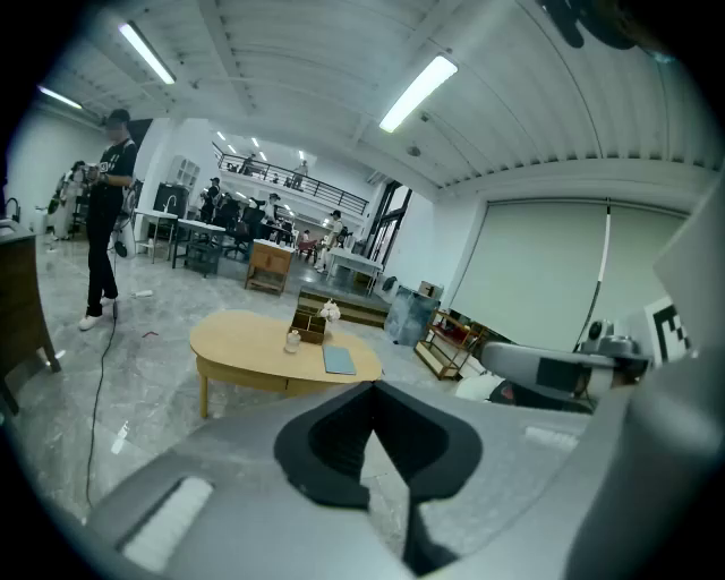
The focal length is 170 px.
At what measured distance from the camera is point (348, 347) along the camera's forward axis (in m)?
0.98

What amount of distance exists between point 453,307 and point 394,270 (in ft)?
5.69

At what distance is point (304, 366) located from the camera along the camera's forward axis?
0.69 meters

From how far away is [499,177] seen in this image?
166.1 cm

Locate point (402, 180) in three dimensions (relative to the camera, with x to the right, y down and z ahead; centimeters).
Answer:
(63.9, -196.8, 264.3)

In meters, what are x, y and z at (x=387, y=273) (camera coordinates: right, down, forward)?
(0.517, -0.463, 3.993)

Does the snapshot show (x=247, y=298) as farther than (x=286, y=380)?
Yes

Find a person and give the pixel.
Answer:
[108, 216]

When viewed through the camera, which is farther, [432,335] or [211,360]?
[432,335]

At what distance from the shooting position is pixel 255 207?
2833 mm

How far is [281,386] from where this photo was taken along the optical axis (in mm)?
598

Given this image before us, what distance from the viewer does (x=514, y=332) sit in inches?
59.59

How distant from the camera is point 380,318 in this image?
2861 millimetres

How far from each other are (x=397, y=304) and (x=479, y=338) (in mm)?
1199

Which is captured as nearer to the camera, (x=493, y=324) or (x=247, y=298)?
(x=493, y=324)

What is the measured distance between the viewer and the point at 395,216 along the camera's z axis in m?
4.79

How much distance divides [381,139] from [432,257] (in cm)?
202.2

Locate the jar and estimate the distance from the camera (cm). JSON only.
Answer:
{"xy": [292, 338], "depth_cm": 73.7}

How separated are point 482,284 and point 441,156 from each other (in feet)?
6.17
